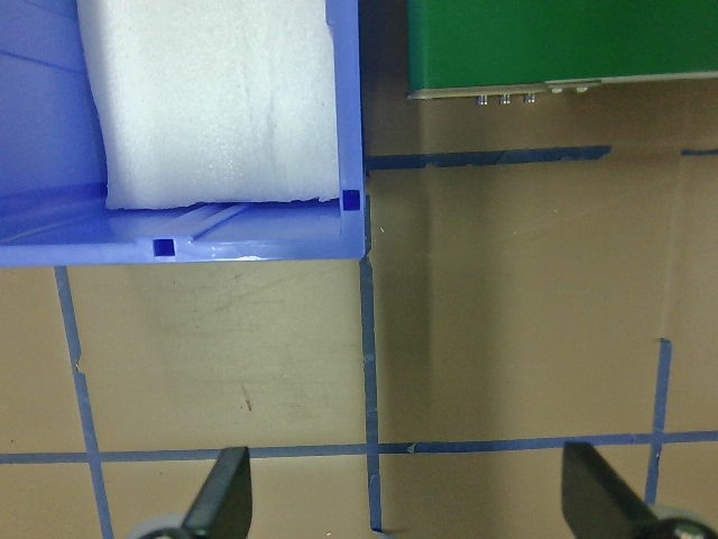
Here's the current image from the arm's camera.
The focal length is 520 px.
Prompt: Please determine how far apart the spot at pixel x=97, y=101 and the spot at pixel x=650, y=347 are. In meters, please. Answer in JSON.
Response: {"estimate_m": 0.451}

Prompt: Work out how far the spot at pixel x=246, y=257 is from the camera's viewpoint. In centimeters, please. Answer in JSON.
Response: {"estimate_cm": 26.1}

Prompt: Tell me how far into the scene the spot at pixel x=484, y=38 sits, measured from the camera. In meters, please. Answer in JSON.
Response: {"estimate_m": 0.298}

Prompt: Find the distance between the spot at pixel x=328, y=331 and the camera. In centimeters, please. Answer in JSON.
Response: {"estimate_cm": 42.0}

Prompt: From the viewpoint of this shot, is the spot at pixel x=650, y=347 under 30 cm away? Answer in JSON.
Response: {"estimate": false}

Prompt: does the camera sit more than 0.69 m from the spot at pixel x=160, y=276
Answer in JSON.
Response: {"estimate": false}

